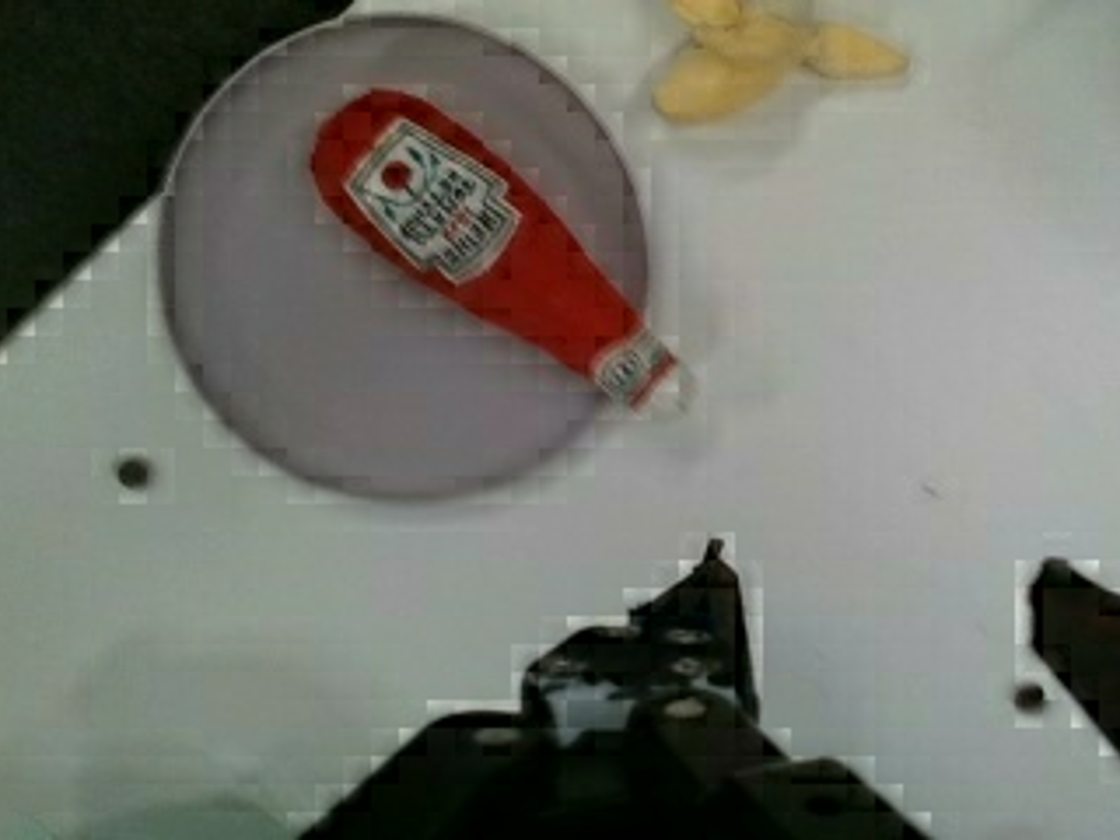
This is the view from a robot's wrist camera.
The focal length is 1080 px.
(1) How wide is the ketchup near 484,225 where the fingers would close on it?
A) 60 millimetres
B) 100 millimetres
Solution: A) 60 millimetres
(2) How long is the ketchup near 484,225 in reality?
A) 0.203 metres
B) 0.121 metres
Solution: A) 0.203 metres
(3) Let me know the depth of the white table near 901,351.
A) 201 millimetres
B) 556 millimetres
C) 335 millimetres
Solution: B) 556 millimetres
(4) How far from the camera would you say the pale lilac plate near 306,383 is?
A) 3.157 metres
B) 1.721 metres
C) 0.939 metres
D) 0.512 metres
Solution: D) 0.512 metres
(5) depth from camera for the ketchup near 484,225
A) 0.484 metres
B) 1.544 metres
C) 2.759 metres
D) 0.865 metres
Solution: A) 0.484 metres
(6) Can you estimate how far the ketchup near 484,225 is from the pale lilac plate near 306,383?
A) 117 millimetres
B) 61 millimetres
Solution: A) 117 millimetres
